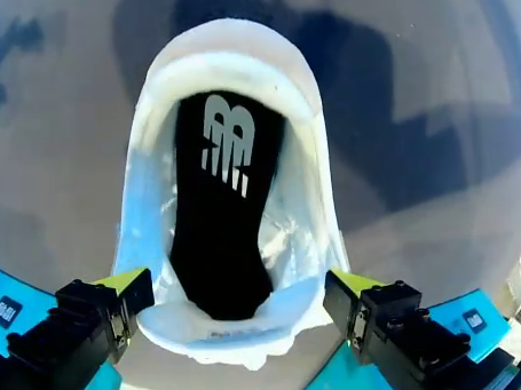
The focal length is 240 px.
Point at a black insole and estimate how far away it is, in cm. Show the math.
Pixel: (220, 211)
Opposite edges: (176, 202), (264, 209)
Apparent span = √((264 - 176)² + (209 - 202)²) = 88 px
Actual span ≈ 5.4 cm
Depth = focal length × actual span / apparent span = 240 × 5.4 / 88 = 14.7 cm
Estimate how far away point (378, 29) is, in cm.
14.2
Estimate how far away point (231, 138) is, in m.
0.133
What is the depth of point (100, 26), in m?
0.141
